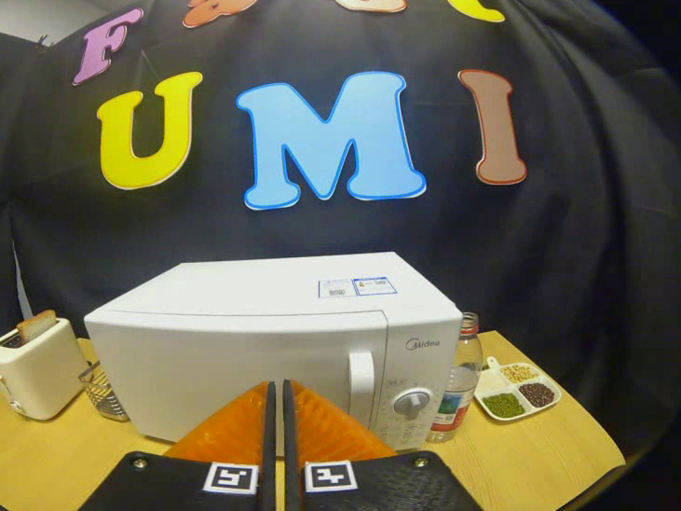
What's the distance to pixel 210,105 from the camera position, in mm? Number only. 562
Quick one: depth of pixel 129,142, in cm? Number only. 56.2
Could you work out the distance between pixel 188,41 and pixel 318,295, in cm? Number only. 79.8
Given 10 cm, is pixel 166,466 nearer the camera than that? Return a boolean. true
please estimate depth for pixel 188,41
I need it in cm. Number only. 52.7
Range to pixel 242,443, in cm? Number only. 8.0
